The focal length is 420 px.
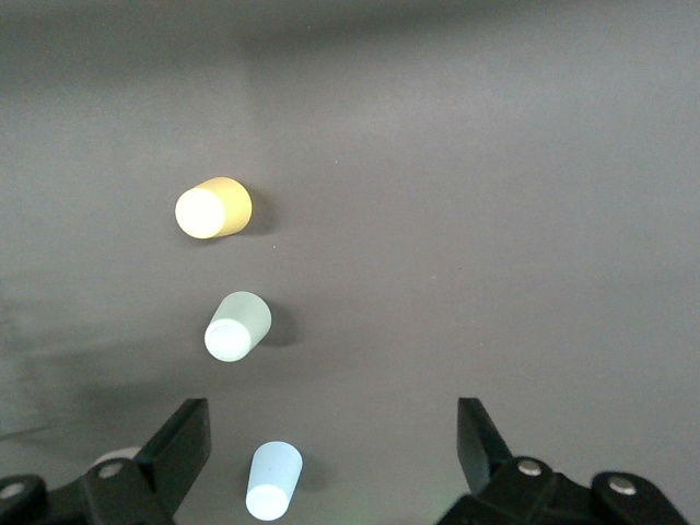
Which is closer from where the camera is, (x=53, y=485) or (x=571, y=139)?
(x=571, y=139)

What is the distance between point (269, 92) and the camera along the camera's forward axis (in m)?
0.53

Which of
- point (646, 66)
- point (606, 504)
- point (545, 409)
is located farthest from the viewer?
point (545, 409)

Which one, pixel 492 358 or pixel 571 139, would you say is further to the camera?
pixel 492 358

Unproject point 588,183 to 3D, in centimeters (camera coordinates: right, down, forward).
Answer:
(31.4, -10.8, 55.9)

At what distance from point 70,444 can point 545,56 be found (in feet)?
2.83

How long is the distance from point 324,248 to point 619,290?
0.42m

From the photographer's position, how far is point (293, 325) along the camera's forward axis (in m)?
0.60

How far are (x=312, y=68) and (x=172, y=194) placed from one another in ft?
0.80

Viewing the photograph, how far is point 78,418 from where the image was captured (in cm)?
62.6

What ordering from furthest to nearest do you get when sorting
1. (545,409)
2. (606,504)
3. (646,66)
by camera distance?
(545,409)
(646,66)
(606,504)

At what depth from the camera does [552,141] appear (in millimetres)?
546

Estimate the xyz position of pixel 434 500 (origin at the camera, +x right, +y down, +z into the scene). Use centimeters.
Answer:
(13.0, 37.6, 66.9)

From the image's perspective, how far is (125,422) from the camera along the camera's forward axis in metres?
0.63

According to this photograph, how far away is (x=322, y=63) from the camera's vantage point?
0.52 metres

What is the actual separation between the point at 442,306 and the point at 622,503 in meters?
0.51

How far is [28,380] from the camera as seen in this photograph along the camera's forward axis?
0.61 m

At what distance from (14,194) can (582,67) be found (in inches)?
29.48

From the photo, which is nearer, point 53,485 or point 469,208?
point 469,208

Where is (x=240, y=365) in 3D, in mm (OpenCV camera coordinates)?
(-163, 147, 612)

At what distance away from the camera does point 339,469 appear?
0.65m

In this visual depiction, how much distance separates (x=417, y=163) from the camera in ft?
1.80

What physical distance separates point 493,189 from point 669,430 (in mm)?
474
